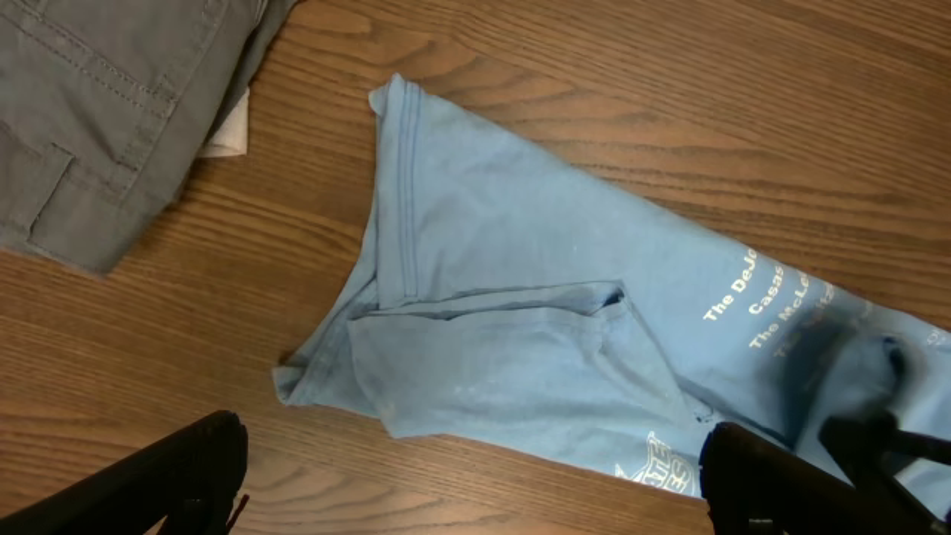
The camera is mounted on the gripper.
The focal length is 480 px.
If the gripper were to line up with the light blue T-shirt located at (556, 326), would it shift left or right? Right.
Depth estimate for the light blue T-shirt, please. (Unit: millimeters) 304 millimetres.
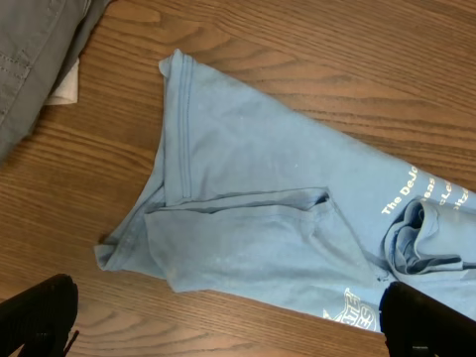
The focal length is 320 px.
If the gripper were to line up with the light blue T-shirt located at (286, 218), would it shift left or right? Right.
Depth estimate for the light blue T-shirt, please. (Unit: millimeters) 304 millimetres.
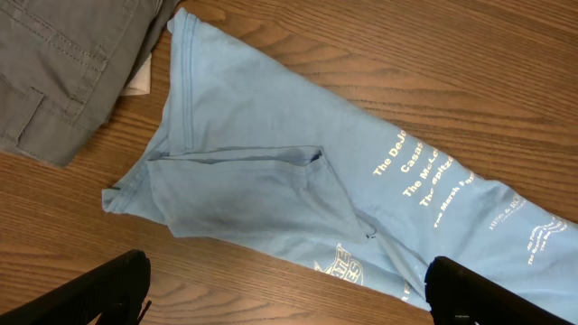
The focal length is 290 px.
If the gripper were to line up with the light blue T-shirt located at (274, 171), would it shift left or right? Left.
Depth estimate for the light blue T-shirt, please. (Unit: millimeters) 299 millimetres.
